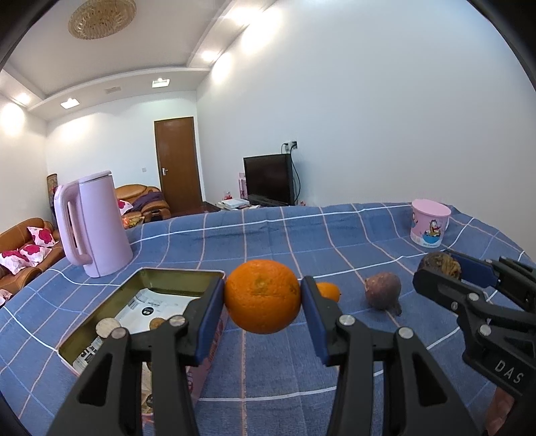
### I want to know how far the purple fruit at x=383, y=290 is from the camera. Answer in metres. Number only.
0.200

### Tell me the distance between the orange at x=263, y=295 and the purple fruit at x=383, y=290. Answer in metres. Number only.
0.174

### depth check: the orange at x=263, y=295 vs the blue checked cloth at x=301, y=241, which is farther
blue checked cloth

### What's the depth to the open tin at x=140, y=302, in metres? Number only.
0.255

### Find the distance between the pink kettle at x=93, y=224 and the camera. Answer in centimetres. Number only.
31.1

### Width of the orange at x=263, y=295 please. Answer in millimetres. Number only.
42

